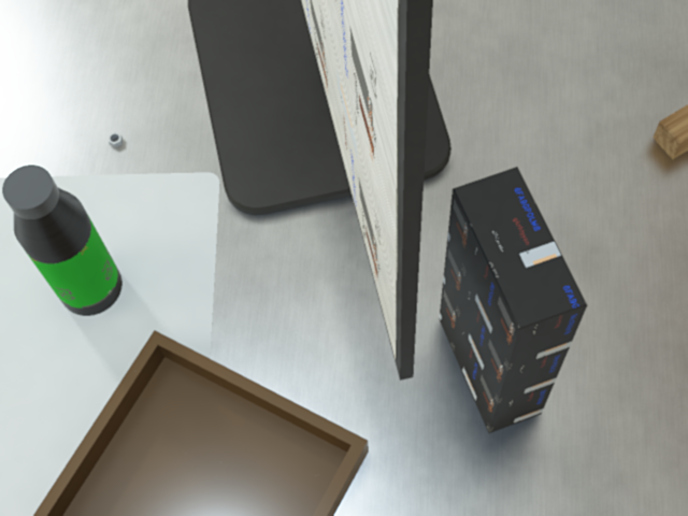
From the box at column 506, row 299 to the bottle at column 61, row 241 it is 28.1 cm.
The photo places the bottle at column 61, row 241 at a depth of 65.3 cm.
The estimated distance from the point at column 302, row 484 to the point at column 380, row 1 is 40.3 cm.
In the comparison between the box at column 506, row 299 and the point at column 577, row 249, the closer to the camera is the box at column 506, row 299.
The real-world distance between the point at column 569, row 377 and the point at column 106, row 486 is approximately 31.2 cm.
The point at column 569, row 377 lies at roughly 71.3 cm from the camera.
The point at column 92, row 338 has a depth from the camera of 74.0 cm.
